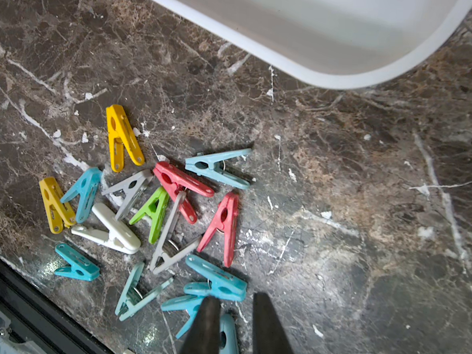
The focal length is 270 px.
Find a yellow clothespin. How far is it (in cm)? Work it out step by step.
Position in the image: (60, 213)
Edge pixels: (51, 177), (64, 228)
Span in the image = sqrt((64 - 51)^2 + (228 - 177)^2) = 53 px
Real span: about 5.4 cm
Depth = focal length * real span / span in the image = 270 * 5.4 / 53 = 27.5 cm
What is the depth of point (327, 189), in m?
0.195
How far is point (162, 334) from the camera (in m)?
0.260
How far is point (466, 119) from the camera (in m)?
0.163
